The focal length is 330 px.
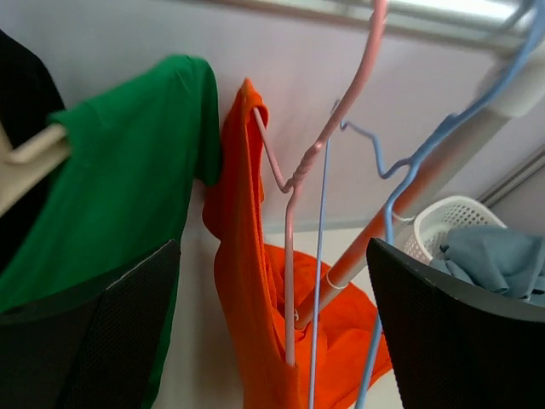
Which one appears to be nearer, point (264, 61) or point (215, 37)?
point (215, 37)

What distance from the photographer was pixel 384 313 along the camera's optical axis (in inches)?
4.98

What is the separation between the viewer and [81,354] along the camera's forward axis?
0.246 ft

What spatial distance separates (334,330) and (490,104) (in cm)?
47.5

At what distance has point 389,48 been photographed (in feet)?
1.26

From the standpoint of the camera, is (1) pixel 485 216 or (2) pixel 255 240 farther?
(1) pixel 485 216

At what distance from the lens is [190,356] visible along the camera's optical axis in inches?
19.46

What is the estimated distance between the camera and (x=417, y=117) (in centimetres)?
49.8

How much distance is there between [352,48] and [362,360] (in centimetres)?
46.6

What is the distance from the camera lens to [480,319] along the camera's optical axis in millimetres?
68

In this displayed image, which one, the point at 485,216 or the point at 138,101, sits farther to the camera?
the point at 485,216

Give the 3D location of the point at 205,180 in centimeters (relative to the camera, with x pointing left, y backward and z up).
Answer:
(8.3, -39.4, 3.2)

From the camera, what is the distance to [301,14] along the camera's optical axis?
3.95 inches

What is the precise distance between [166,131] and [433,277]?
0.21 meters

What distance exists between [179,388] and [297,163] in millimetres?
371

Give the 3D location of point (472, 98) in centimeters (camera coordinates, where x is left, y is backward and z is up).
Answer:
(-29.4, -49.3, 16.3)

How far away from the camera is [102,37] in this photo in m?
0.30

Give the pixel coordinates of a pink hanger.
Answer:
[294,179]
